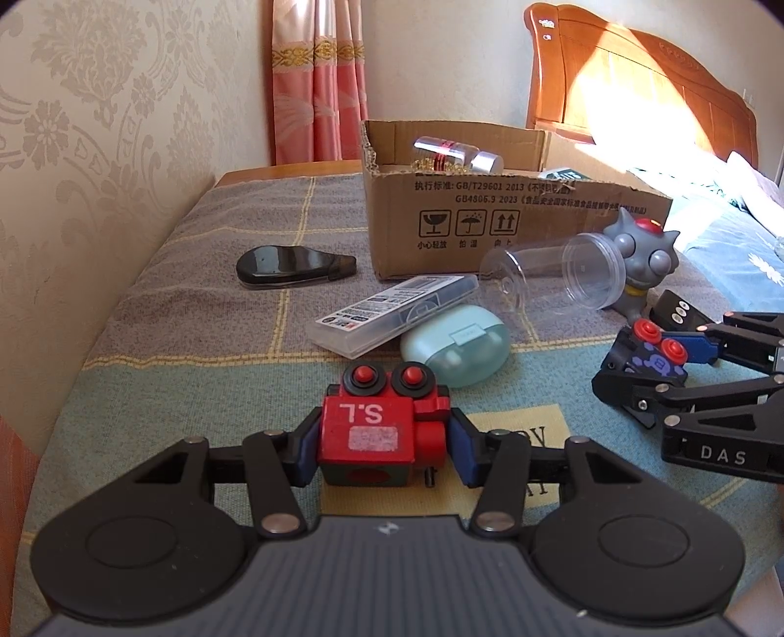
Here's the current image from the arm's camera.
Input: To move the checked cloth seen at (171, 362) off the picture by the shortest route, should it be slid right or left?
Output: Left.
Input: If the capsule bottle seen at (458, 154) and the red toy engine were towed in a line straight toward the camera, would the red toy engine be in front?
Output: Yes.
